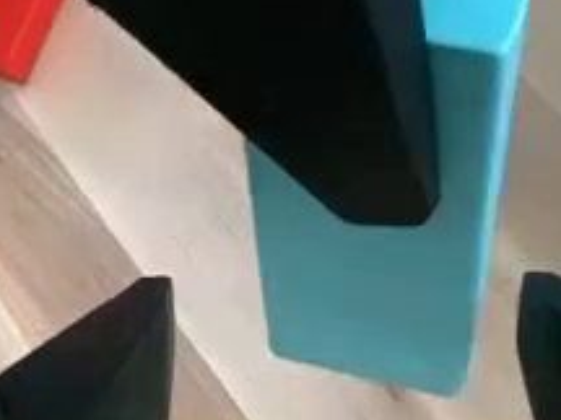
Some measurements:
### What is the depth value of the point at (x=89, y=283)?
Approx. 279mm.

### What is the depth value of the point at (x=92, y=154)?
Approx. 292mm.

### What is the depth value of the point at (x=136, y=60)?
Approx. 299mm.

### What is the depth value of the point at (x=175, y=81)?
Approx. 293mm.

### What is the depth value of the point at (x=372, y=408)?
Approx. 250mm.

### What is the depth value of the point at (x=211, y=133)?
Approx. 284mm.

